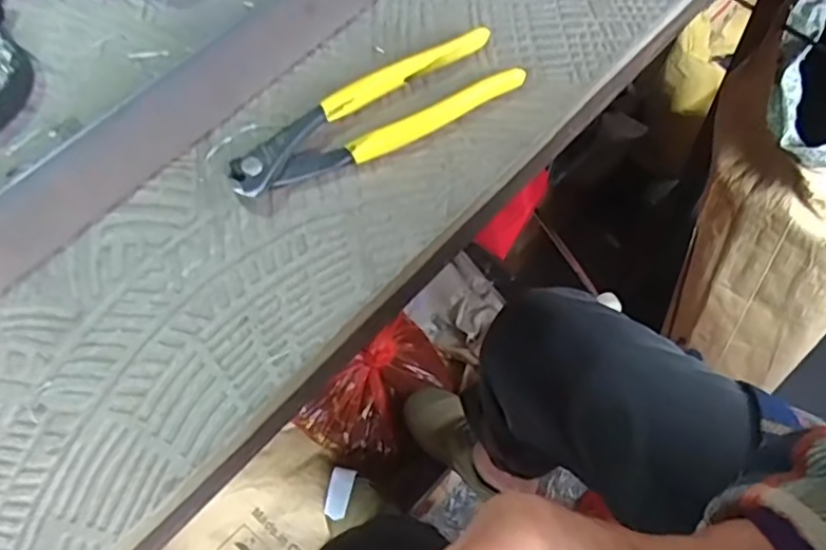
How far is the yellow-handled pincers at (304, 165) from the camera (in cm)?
35.5
